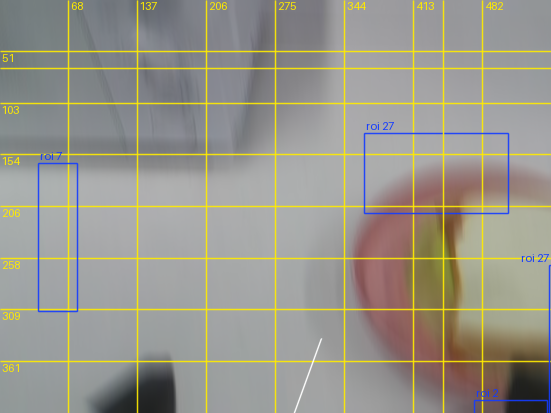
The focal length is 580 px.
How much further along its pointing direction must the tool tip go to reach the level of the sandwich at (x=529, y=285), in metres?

0.25

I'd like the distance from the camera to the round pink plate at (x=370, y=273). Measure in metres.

0.44

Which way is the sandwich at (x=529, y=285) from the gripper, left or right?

right

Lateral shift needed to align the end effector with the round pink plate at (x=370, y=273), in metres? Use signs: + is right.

0.03

